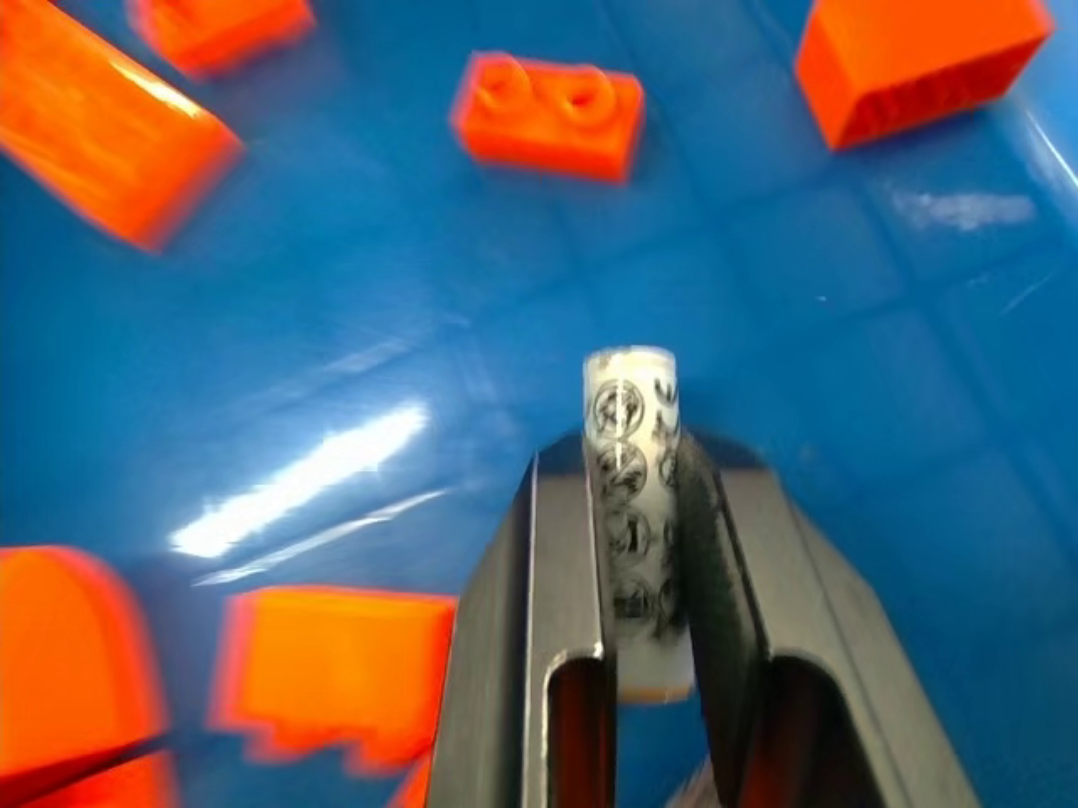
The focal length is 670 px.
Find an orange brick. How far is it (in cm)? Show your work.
Position in the image: (563, 118)
Opposite edges: (539, 168), (555, 64)
Size in the image = √((555 − 539)² + (168 − 64)²) = 105 px
Physical size ≈ 2.0 cm
Depth = focal length × physical size ÷ size in the image = 670 × 2.0 ÷ 105 = 12.8 cm
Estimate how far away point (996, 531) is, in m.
0.11
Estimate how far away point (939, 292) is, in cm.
11.6
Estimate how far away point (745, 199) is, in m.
0.12
